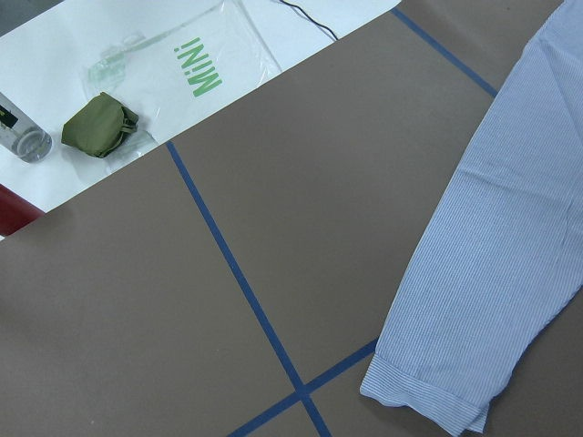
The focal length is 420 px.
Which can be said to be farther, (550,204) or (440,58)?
(440,58)

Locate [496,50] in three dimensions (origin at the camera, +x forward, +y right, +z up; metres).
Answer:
(0.579, 0.281, 0.234)

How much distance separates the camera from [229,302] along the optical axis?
1.633ft

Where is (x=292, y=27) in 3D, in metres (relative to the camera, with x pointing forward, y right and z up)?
(0.832, 0.002, 0.380)

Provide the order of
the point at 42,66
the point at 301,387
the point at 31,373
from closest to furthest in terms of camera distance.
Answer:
1. the point at 301,387
2. the point at 31,373
3. the point at 42,66

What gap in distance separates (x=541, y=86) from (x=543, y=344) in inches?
12.85

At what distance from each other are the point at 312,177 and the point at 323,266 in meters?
0.122

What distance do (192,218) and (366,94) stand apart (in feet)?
0.966

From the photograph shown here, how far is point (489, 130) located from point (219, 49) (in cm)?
55.3

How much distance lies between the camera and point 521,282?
0.442m

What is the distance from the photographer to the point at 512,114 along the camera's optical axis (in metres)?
0.529

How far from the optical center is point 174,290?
519 millimetres

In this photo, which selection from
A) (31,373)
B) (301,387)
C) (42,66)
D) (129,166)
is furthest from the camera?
(42,66)

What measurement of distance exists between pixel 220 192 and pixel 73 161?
384 millimetres

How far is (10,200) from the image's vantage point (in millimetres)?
625

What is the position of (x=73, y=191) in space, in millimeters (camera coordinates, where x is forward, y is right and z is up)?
(754, -389, 52)

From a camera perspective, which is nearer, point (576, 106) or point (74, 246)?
point (576, 106)

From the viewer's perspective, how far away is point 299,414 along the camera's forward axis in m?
0.430

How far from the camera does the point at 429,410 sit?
0.401m

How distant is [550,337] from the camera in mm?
416

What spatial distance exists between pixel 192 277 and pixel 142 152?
334 millimetres

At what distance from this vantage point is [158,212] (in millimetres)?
575

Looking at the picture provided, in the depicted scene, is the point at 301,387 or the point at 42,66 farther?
the point at 42,66
